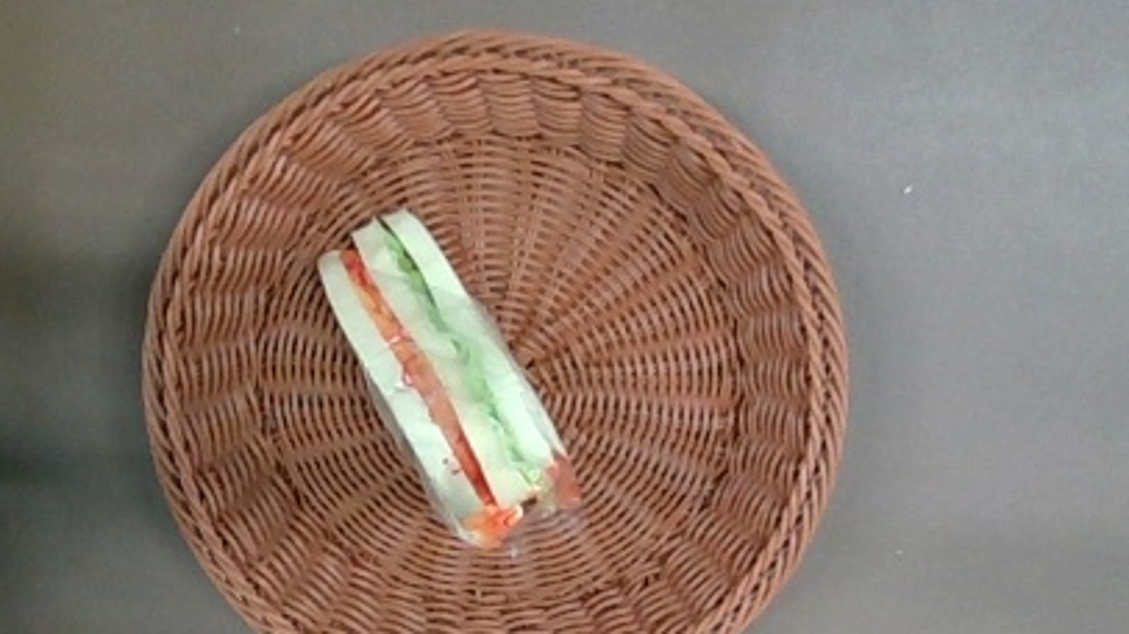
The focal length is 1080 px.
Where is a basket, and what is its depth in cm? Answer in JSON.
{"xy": [752, 321], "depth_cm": 46.9}
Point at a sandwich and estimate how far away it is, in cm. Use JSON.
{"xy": [443, 379], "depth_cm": 40.6}
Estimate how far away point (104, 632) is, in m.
0.54
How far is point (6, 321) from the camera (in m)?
0.50
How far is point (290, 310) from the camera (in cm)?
48.5
